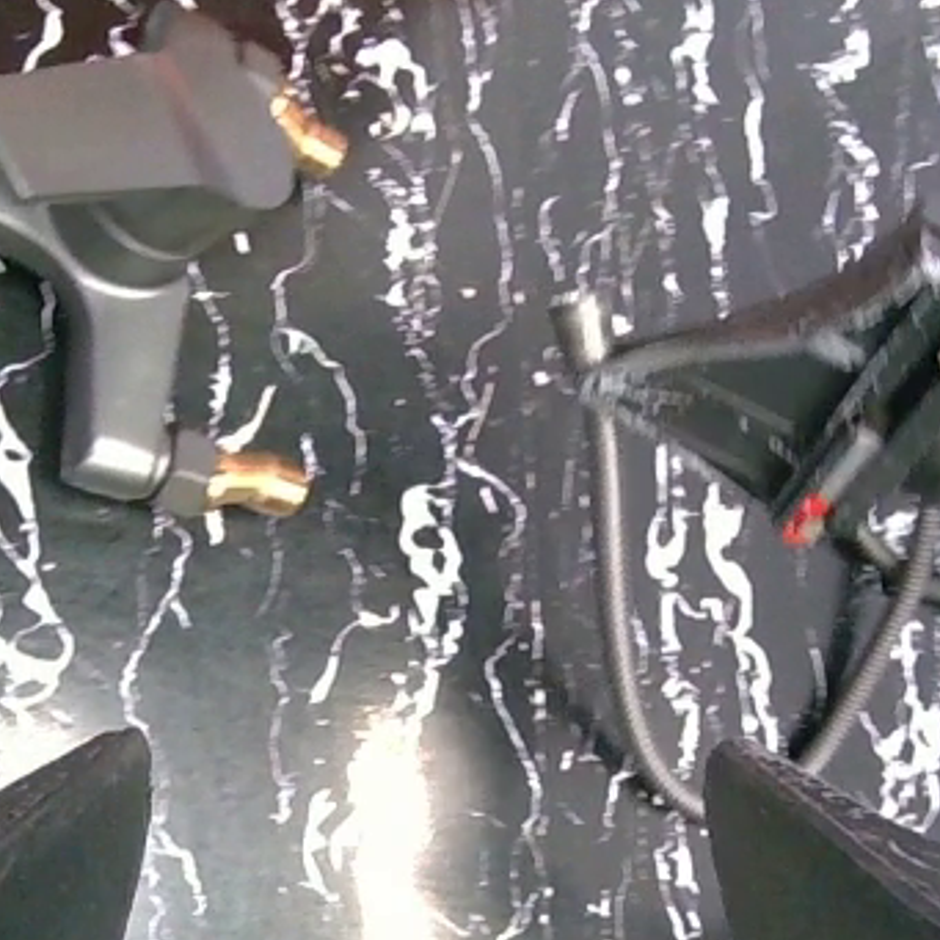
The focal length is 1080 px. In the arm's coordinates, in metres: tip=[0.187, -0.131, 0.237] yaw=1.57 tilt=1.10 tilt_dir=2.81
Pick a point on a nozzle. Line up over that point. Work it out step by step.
Nozzle: at (254, 481)
Spot straight below the gripper: (45, 757)
Offset right in the picture ~ 0.057 m
Offset up in the picture ~ 0.093 m
Picture right, in the arm's axes = (cos(yaw), sin(yaw)) = (cos(1.57), sin(1.57)) = (0.001, 1.000)
Picture up, in the arm's axes = (-sin(yaw), cos(yaw)) = (-1.000, 0.001)
Move = offset right * picture right + offset up * picture up = 0.057 * (0.001, 1.000) + 0.093 * (-1.000, 0.001) = (-0.093, 0.057) m
Target = tip + move = (0.187, -0.131) + (-0.093, 0.057) = (0.094, -0.074) m
Distance to move = sqrt((-0.093)**2 + 0.057**2) = 0.109 m
Already lined up (within 0.02 m)? 0.109 >= 0.02, so no
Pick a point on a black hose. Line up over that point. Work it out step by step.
Black hose: at (842, 712)
Spot straight below the gripper: (45, 757)
Offset right in the picture ~ 0.388 m
Offset up in the picture ~ 0.027 m
Picture right, in the arm's axes = (cos(yaw), sin(yaw)) = (cos(1.57), sin(1.57)) = (0.001, 1.000)
Picture up, in the arm's axes = (-sin(yaw), cos(yaw)) = (-1.000, 0.001)
Move = offset right * picture right + offset up * picture up = 0.388 * (0.001, 1.000) + 0.027 * (-1.000, 0.001) = (-0.027, 0.388) m
Target = tip + move = (0.187, -0.131) + (-0.027, 0.388) = (0.160, 0.257) m
Distance to move = sqrt((-0.027)**2 + 0.388**2) = 0.389 m
Already lined up (within 0.02 m)? 0.389 >= 0.02, so no
